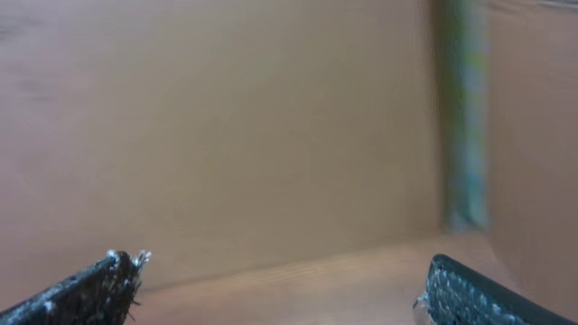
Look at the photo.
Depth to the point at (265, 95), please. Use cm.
Close to 46cm.
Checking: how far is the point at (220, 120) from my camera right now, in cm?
Its depth is about 49cm.
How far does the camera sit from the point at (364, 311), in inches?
Close to 21in.
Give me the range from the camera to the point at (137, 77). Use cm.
About 46cm from the camera.
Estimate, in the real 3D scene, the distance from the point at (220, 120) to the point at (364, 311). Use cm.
Estimated: 43cm.
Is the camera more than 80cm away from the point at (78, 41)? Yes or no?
no
